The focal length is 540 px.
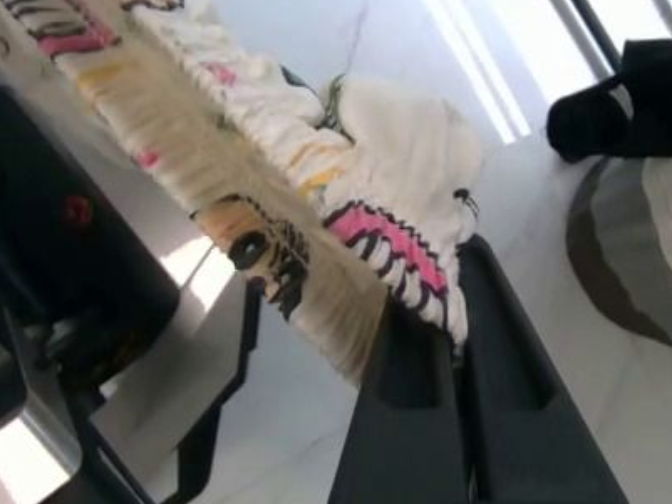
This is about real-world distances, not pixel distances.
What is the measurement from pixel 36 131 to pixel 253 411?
0.48 meters

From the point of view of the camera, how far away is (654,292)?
0.56 m

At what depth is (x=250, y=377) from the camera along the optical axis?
2.710ft

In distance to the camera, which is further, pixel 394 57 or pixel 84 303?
pixel 394 57

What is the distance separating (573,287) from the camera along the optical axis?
819 millimetres

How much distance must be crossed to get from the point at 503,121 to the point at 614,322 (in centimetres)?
34.8

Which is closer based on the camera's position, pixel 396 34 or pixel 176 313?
pixel 176 313

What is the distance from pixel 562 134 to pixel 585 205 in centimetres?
22.3

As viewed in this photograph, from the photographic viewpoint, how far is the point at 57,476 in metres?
0.34

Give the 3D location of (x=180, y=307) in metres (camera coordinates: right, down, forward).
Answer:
(-0.154, 0.056, 0.564)

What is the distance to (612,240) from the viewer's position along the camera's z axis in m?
0.60

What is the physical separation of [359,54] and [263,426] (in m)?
0.57

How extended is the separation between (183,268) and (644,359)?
0.72 metres

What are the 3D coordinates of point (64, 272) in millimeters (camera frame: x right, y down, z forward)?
(-265, 20, 564)

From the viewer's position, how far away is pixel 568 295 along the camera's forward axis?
82.0 cm

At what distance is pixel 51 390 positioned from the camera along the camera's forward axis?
37.0 cm

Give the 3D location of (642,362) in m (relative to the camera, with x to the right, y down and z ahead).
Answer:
(0.497, 0.180, 0.824)

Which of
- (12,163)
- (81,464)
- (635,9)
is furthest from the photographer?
(635,9)

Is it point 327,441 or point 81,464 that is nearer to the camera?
point 81,464

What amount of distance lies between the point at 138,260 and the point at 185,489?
0.25m

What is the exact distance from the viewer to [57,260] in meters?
0.56

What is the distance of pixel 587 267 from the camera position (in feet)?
2.39

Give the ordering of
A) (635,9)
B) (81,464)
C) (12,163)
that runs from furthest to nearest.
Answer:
(635,9) → (12,163) → (81,464)
